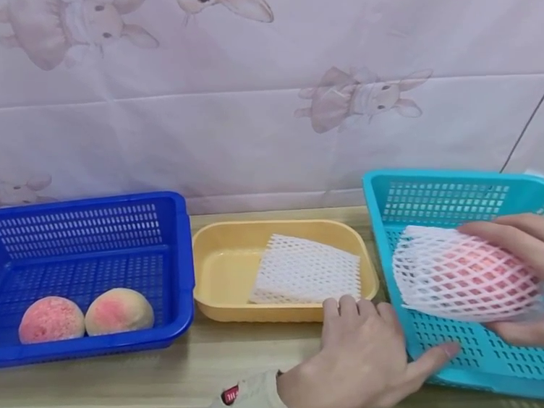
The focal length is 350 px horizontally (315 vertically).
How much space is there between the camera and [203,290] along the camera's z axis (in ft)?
1.58

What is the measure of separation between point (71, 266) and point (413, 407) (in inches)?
19.84

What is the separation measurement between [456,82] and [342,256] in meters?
0.33

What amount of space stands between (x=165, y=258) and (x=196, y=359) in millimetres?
190

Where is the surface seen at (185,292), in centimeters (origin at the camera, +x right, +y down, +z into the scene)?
(-9.6, 11.0, 37.4)

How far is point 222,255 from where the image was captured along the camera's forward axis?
513 millimetres

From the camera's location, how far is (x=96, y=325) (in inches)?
14.46

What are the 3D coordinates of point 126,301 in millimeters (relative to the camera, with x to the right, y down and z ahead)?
(-173, 129, 389)

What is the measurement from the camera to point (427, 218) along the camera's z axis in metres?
0.62

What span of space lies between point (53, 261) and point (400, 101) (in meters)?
0.61

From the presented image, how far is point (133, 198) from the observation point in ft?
1.69

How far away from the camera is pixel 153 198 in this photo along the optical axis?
0.52m

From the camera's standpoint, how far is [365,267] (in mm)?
475

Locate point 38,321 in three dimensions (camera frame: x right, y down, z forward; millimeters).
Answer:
(-266, 150, 357)

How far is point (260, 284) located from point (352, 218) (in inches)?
10.58

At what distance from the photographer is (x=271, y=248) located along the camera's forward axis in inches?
19.33

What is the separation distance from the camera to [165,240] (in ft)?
1.80

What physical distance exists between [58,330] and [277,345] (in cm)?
26.5
